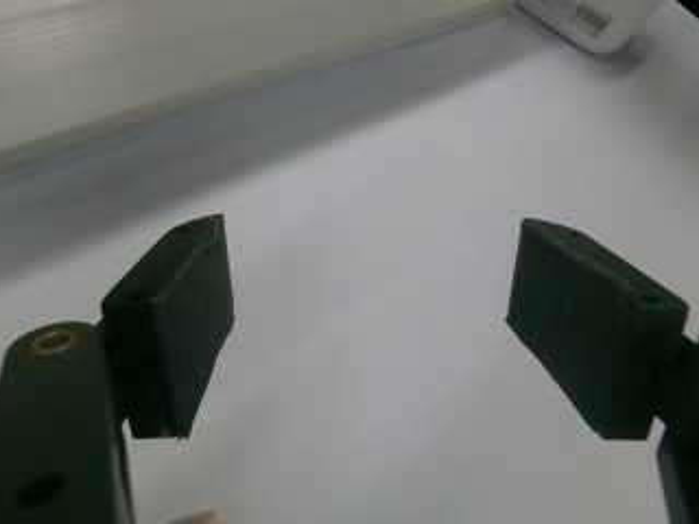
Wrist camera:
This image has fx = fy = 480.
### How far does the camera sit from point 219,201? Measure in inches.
~8.2 inches

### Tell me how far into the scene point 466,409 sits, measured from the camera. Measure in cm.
~19.8 centimetres

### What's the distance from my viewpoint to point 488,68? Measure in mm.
~321 millimetres

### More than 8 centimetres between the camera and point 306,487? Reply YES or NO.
YES

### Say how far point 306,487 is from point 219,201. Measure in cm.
~12.2 centimetres

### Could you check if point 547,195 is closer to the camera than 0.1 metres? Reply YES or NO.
NO

